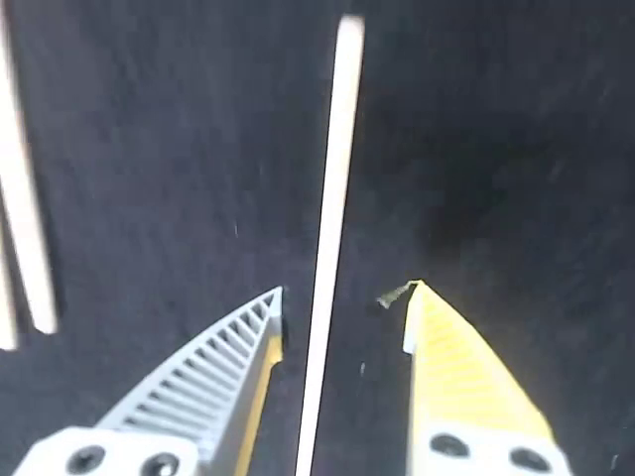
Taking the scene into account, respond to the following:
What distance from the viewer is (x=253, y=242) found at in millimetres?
131

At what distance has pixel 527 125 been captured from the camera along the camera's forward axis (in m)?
0.12

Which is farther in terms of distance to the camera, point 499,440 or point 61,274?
point 61,274

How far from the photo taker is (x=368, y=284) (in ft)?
0.46

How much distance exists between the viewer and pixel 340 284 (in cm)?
14.0

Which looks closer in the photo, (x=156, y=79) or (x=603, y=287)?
(x=156, y=79)

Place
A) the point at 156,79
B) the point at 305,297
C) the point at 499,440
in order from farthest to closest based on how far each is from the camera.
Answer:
the point at 305,297, the point at 156,79, the point at 499,440

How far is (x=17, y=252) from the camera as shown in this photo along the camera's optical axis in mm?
128

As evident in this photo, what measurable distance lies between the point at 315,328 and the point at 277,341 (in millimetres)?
30

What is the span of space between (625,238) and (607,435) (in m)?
0.10

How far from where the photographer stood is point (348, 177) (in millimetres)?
122

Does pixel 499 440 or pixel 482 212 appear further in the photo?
pixel 482 212

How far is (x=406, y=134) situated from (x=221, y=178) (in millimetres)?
50

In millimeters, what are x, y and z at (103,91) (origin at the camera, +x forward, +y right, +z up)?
(108, -48, 34)

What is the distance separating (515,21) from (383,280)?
0.08 m

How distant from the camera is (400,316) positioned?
14.8 cm

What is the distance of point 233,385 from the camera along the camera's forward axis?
0.09 metres

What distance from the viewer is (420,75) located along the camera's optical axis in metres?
0.11

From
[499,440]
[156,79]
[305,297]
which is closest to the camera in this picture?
[499,440]

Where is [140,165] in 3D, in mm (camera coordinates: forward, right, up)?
(117, -43, 18)

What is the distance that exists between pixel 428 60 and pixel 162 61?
0.06 m

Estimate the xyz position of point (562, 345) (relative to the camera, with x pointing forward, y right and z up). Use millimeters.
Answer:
(157, 89, -39)

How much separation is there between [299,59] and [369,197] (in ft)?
0.14
